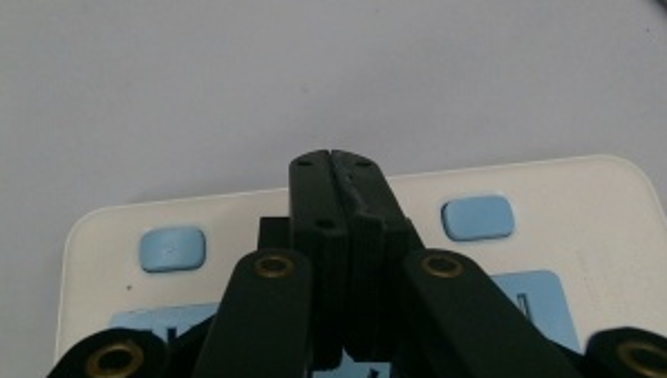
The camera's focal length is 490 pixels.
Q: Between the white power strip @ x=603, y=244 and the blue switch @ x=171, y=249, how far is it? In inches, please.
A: About 5 inches.
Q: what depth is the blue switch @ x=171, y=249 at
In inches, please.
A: The depth is 5 inches.
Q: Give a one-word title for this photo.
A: Gripper
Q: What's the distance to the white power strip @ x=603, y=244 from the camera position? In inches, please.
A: Somewhere near 5 inches.
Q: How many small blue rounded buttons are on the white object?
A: Two
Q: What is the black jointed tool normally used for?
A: Gripping objects
